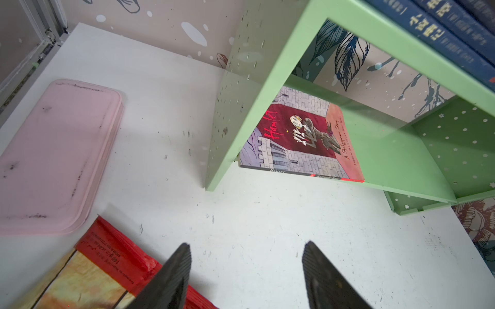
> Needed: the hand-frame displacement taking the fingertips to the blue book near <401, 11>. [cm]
8.4 cm to the right, 10.9 cm up, 5.4 cm forward.
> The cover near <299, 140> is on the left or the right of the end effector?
Right.
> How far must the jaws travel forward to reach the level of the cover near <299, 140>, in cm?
Approximately 15.7 cm.
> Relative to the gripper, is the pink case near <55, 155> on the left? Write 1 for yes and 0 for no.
1
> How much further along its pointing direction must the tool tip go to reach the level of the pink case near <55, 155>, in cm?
Approximately 12.5 cm.
